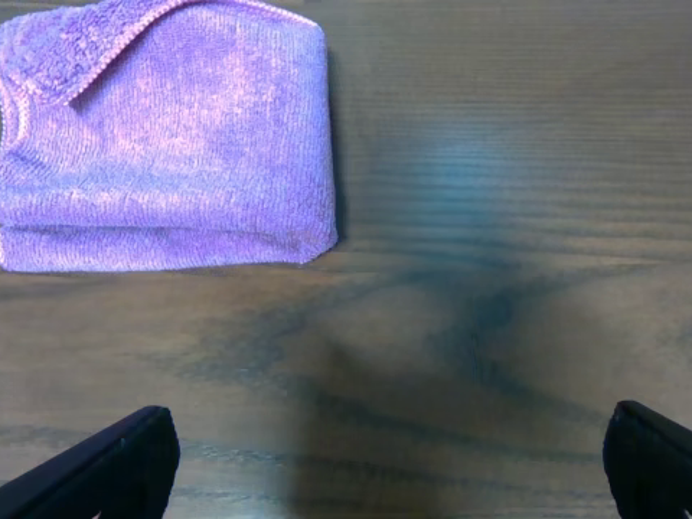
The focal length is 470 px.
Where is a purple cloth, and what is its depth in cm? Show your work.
Position in the image: (156, 172)
Endpoints: (2, 135), (329, 135)
Apparent size = 329 - 2 = 327 px
Actual size: about 14.6 cm
Distance = focal length * actual size / apparent size = 470 * 14.6 / 327 = 21.0 cm
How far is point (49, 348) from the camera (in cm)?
20.0
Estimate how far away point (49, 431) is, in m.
0.186
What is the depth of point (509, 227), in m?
0.222
